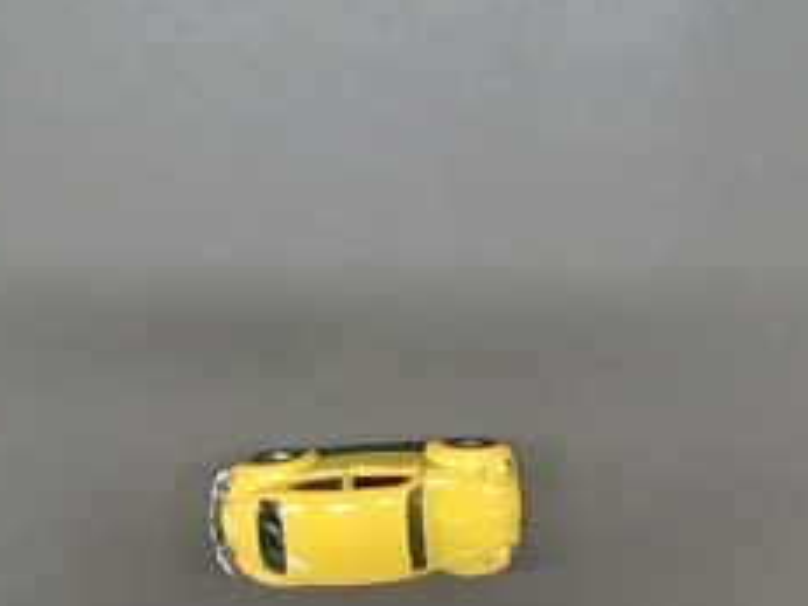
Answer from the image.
How long is it, the yellow beetle car in cm?
=> about 10.8 centimeters
is the yellow beetle car thinner than 3 centimeters across
(yes/no)
=> no
distance camera the yellow beetle car
[cm]
=> about 45.8 centimeters
